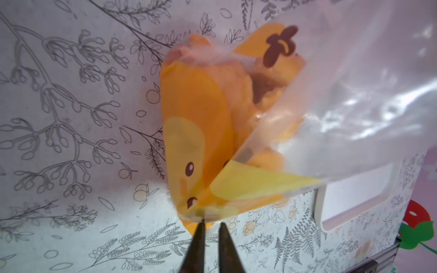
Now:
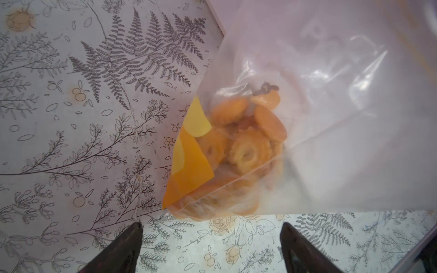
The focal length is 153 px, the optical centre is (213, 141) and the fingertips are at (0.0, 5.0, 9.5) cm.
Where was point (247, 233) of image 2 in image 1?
[266, 216]
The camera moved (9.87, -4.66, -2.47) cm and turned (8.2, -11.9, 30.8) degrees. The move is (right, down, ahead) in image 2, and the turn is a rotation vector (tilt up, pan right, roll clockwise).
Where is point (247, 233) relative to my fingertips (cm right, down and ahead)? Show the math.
Match in image 1: (266, 216)
Lens distortion: small
Corrected for the turn = (266, 216) rotated by (-8.2, 11.9, -30.8) degrees = (355, 200)
Shift in x = 355 - 247 = 108 px
Pixels from centre = 355 - 213 = 142 px
Depth = (focal length · move right - pixels from centre · move ahead) / shift = (153 · 9.87 - 142 · (-2.47)) / 108 = (1510.11 - (-350.74)) / 108 = 1860.85 / 108 = 17.2 cm
Right of the camera ≈ 3.9 cm
Down from the camera ≈ 9.7 cm
Offset = (right, down, depth) - fingertips = (3.9, 9.7, 17.2) - (0.0, 5.0, 9.5) = (3.9, 4.7, 7.7) cm
Between the fingers? no
